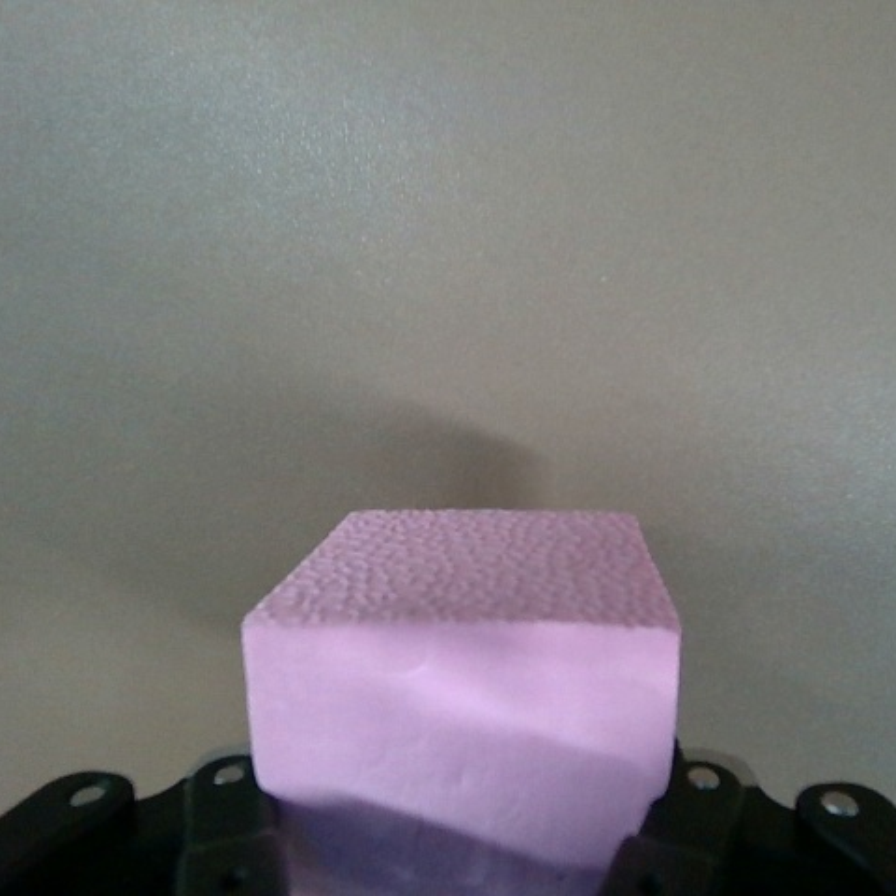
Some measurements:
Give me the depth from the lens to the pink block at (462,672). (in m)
0.101 m

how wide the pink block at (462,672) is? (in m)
0.061 m

